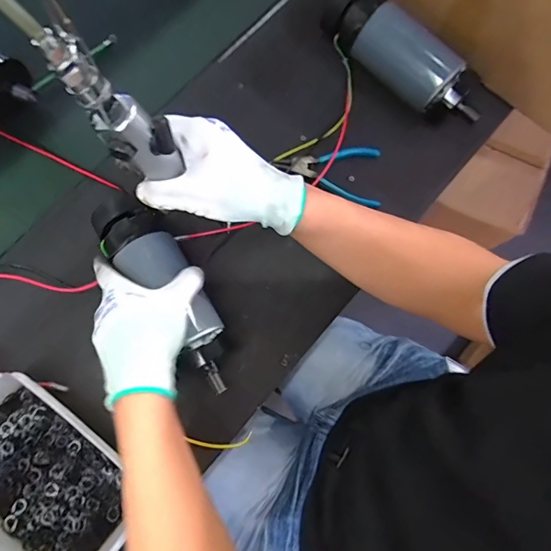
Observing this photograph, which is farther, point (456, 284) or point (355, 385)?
point (355, 385)

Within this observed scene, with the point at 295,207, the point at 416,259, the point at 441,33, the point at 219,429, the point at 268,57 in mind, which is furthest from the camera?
the point at 441,33

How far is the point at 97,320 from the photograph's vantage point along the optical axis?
359mm

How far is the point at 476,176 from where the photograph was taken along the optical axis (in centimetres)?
111.3

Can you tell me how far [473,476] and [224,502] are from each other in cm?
36.3

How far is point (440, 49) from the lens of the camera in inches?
20.13

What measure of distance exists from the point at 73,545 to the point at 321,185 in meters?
0.482

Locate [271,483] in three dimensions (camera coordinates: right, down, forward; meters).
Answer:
(-0.007, 0.293, 0.547)

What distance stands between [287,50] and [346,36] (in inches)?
3.05

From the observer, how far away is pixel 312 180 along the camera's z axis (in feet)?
1.652

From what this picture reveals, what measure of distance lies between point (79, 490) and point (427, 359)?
49.1cm

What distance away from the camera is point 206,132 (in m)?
0.340

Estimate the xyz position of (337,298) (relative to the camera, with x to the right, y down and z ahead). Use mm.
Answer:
(72, 28, 483)

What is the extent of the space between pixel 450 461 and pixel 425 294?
15.4cm

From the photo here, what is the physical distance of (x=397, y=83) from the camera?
54.7 cm

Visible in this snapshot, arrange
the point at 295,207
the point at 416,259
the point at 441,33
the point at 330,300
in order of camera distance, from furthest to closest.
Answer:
the point at 441,33
the point at 330,300
the point at 416,259
the point at 295,207

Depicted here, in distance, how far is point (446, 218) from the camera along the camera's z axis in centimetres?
101.8

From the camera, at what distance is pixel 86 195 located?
44.5 centimetres

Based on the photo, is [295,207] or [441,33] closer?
[295,207]

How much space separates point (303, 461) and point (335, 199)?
1.223 feet

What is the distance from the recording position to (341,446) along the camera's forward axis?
49.6 centimetres

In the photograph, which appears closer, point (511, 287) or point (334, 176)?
point (511, 287)

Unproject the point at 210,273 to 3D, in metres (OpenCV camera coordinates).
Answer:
(-0.078, -0.001, 0.458)
